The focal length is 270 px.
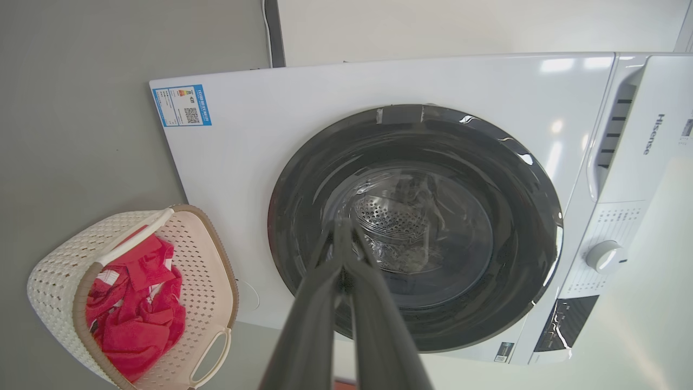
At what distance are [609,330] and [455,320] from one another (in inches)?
14.48

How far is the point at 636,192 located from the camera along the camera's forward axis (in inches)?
16.23

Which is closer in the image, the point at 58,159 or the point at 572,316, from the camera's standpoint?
the point at 58,159

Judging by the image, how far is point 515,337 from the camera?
1.707 feet

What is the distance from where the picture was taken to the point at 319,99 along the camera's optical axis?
446mm

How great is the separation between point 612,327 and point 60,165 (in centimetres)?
108.4

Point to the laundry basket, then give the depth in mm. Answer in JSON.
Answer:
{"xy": [60, 265], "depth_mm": 324}

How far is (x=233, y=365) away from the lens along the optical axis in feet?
2.88

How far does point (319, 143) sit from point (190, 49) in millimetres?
442

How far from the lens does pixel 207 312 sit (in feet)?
1.90

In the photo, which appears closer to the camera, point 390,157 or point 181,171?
point 390,157

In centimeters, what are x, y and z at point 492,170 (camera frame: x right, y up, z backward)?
(23.2, 5.8, -41.4)

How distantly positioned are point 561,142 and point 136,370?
81.9 centimetres

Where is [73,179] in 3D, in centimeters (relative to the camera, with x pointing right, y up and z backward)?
(-43.9, 4.6, -40.6)

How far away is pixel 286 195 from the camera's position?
51.6 cm

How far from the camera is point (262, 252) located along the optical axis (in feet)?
2.09

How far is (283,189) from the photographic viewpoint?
20.08 inches
